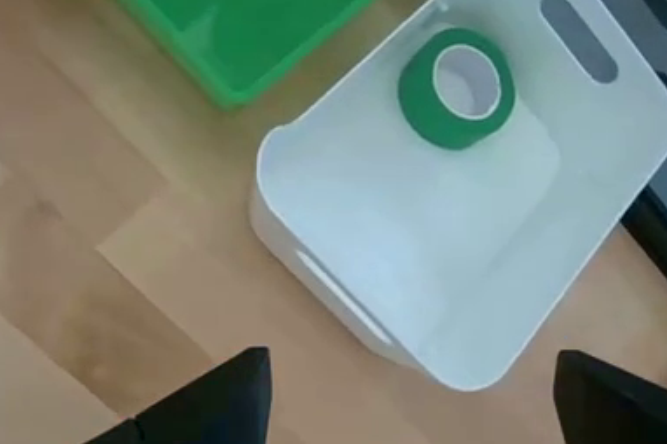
**Question:** For the green tape roll to come early in a sideways sweep across the picture, which side should the sweep start on, left or right?
**Answer:** Right.

**Question:** Which side edge, left or right, would the green tape roll leave the frame through if it took the shortest horizontal path out?
**Answer:** Right.

**Question:** Swinging the camera left or right would put the white bin @ column 440, row 242 closer to the centre of view. Which is it?
**Answer:** Right.

